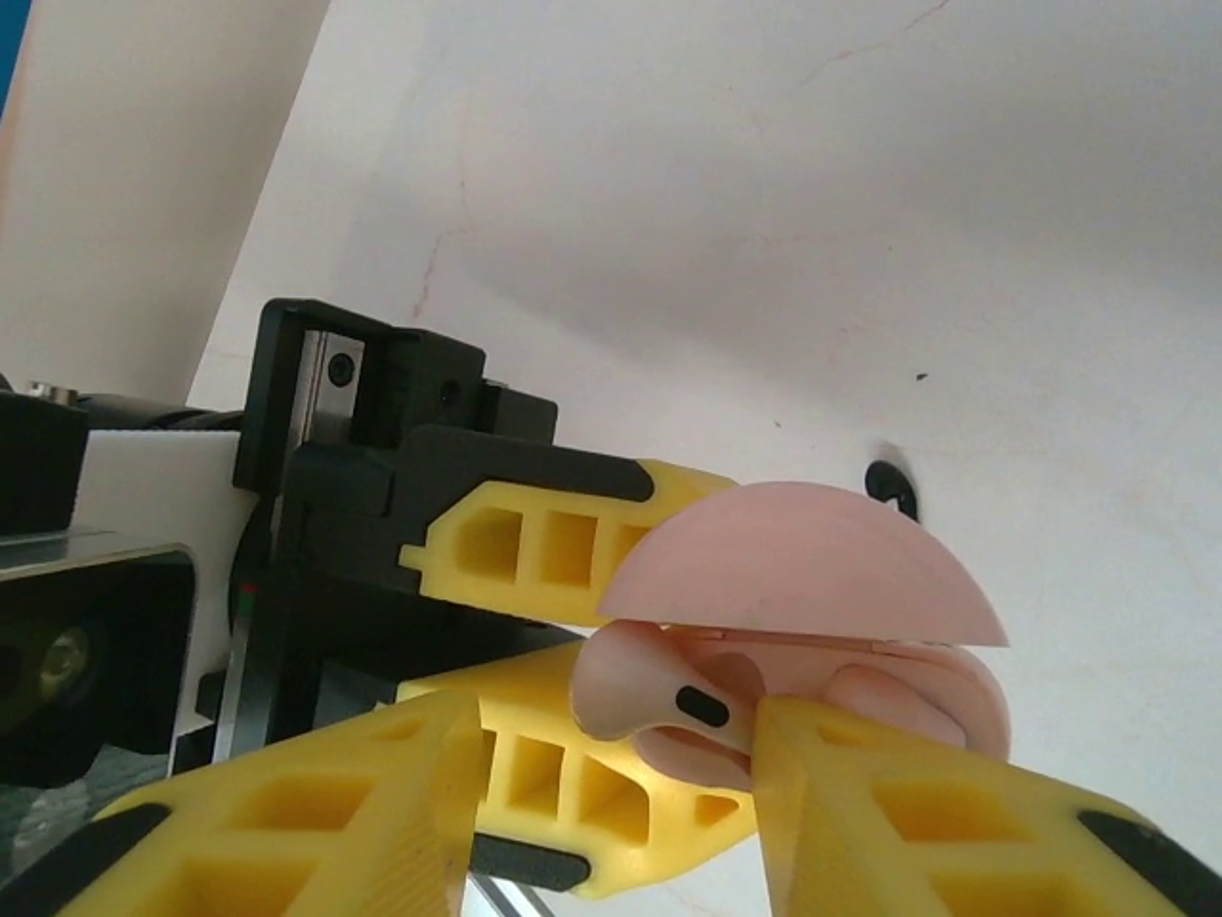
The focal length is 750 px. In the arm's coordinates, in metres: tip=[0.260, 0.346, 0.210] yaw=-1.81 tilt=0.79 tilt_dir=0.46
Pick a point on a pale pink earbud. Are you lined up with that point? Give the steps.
Pale pink earbud: pixel (669, 700)
Spot straight below the gripper: (617, 727)
Error right in the picture: about 0.008 m
Error up in the picture: about 0.005 m
Picture right, in the arm's axes = (cos(yaw), sin(yaw)) = (cos(-1.81), sin(-1.81)) = (-0.237, -0.972)
Picture up, in the arm's axes = (-sin(yaw), cos(yaw)) = (0.972, -0.237)
Move = error right * picture right + error up * picture up = 0.008 * (-0.237, -0.972) + 0.005 * (0.972, -0.237) = (0.003, -0.009) m
Target = tip + move = (0.260, 0.346) + (0.003, -0.009) = (0.263, 0.337) m
Length of the move = sqrt(0.003^2 + (-0.009)^2) = 0.009 m
Lined up (within 0.02 m)? 0.009 < 0.02, so yes
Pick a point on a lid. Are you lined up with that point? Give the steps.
Lid: pixel (802, 562)
Spot straight below the gripper: (617, 727)
Error right in the picture: about 0.025 m
Error up in the picture: about 0.021 m
Picture right, in the arm's axes = (cos(yaw), sin(yaw)) = (cos(-1.81), sin(-1.81)) = (-0.237, -0.972)
Picture up, in the arm's axes = (-sin(yaw), cos(yaw)) = (0.972, -0.237)
Move = error right * picture right + error up * picture up = 0.025 * (-0.237, -0.972) + 0.021 * (0.972, -0.237) = (0.014, -0.029) m
Target = tip + move = (0.260, 0.346) + (0.014, -0.029) = (0.274, 0.317) m
Length of the move = sqrt(0.014^2 + (-0.029)^2) = 0.032 m
Lined up (within 0.02 m)? 0.032 >= 0.02, so no
